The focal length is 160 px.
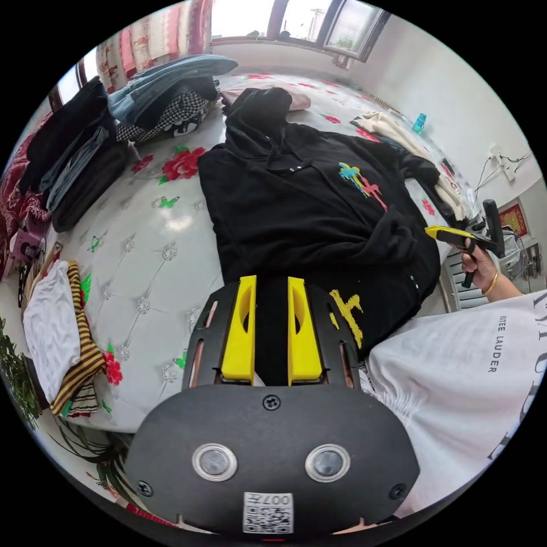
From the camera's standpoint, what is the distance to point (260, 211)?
1.352 feet

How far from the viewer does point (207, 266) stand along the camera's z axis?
391 mm

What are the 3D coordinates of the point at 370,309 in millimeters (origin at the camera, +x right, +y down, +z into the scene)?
(259, 84, 388)

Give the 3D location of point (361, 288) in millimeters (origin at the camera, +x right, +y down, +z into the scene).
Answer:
(231, 24, 396)

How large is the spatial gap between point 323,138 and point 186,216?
2.202 feet

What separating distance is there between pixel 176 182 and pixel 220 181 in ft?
0.587

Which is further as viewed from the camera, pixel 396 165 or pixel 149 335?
pixel 396 165

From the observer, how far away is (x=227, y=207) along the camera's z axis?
41.4cm

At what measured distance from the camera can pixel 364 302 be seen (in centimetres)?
38.9

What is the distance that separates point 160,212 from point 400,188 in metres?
0.957

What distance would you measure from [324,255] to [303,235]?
75 millimetres

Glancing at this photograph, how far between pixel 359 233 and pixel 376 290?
175mm

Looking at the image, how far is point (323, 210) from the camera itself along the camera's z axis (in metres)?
0.421

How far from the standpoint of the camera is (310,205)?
419 millimetres

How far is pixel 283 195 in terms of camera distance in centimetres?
42.4

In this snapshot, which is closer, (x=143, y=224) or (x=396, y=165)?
(x=143, y=224)

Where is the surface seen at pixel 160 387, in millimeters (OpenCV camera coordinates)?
(-305, 286, 298)

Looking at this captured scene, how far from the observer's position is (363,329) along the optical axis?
0.375 m

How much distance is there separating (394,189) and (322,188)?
0.394 m

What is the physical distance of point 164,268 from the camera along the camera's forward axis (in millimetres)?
375
